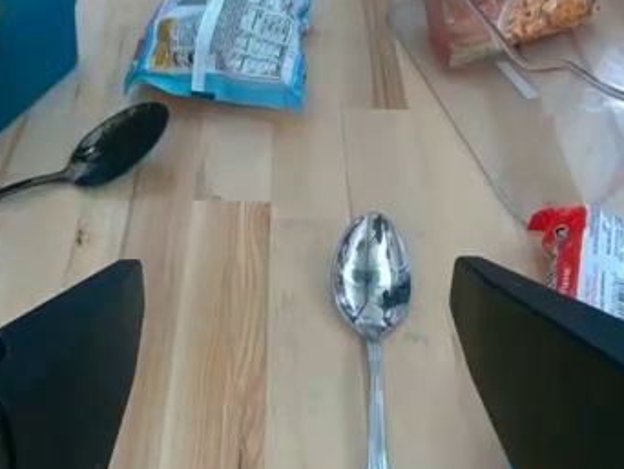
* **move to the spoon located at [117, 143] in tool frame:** left by 87 mm, then down by 36 mm, then forward by 223 mm
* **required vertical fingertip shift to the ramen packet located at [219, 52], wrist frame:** up by 7 mm
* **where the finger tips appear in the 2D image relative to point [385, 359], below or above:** above
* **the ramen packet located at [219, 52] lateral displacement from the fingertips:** left by 32 mm
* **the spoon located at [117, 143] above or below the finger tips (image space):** above
